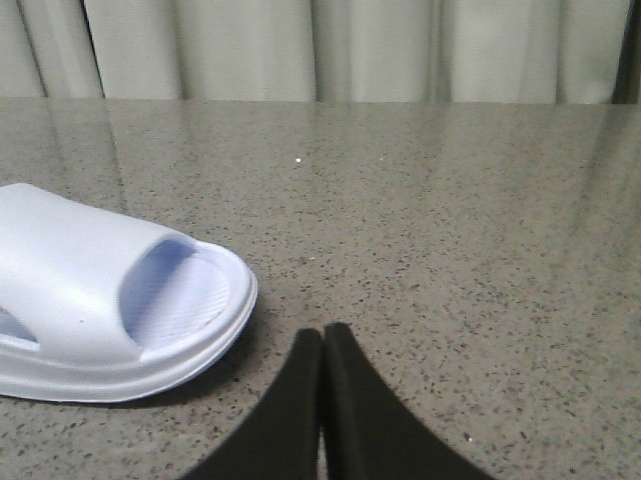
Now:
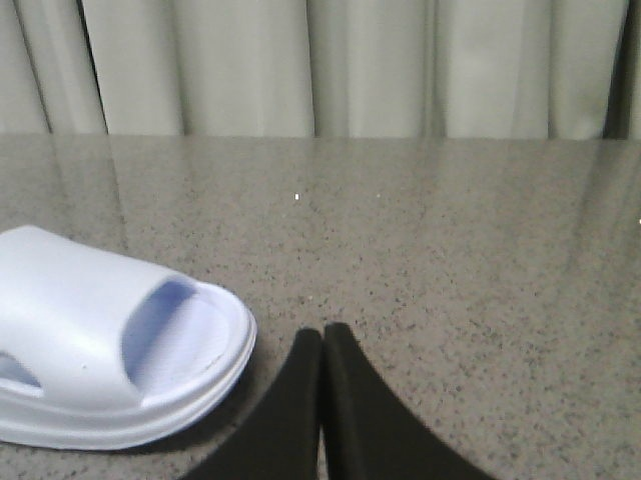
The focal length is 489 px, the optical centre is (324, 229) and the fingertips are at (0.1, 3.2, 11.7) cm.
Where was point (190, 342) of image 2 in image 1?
[190, 299]
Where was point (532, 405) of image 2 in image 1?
[538, 361]
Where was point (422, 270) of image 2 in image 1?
[426, 232]
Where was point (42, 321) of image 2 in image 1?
[38, 277]
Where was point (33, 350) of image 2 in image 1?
[29, 305]
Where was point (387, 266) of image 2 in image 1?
[390, 228]
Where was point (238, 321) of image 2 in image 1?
[239, 280]
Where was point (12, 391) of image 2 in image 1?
[9, 346]
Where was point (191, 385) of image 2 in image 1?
[191, 340]
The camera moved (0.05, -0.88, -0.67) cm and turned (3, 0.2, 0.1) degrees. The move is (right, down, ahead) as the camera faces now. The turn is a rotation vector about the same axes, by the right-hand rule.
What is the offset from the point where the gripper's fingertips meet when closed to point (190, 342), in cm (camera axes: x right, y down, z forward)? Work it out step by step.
Match in image 1: (190, 299)
Lens distortion: small
Without the rotation = (190, 299) rotated by (-3, -0.2, -0.1) degrees = (187, 326)
Parallax in y = 326 - 342 = -16 px
Pixels from centre = 326 - 229 = 97 px
Depth = (focal length * move down - pixels from centre * move ahead) / parallax = (489 * (-0.88) - 97 * (-0.67)) / (-16) = (-430.32 - (-64.99)) / (-16) = -365.33 / (-16) = 22.8 cm
Right of the camera = (x - centre x) * depth / focal length = (190 - 324) * 22.8 / 489 = -6.2 cm
Down from the camera = (y - centre y) * depth / focal length = (342 - 229) * 22.8 / 489 = 5.3 cm
From the fingertips = (right, down, depth) - fingertips = (-6.2, 5.3, 22.8) - (0.1, 3.2, 11.7) = (-6.3, 2.1, 11.1) cm
Would closing now pinch that exact spot? no
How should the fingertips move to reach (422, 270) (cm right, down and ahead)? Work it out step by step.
Match in image 1: (426, 232)
Lens distortion: small
Without the rotation = (426, 232) rotated by (-3, -0.2, -0.1) degrees = (424, 257)
Parallax in y = 257 - 270 = -13 px
Pixels from centre = 257 - 229 = 28 px
Depth = (focal length * move down - pixels from centre * move ahead) / parallax = (489 * (-0.88) - 28 * (-0.67)) / (-13) = (-430.32 - (-18.76)) / (-13) = -411.56 / (-13) = 31.7 cm
Right of the camera = (x - centre x) * depth / focal length = (422 - 324) * 31.7 / 489 = 6.4 cm
Down from the camera = (y - centre y) * depth / focal length = (270 - 229) * 31.7 / 489 = 2.7 cm
From the fingertips = (right, down, depth) - fingertips = (6.4, 2.7, 31.7) - (0.1, 3.2, 11.7) = (6.3, -0.5, 20.0) cm
Would closing now pinch that exact spot? no
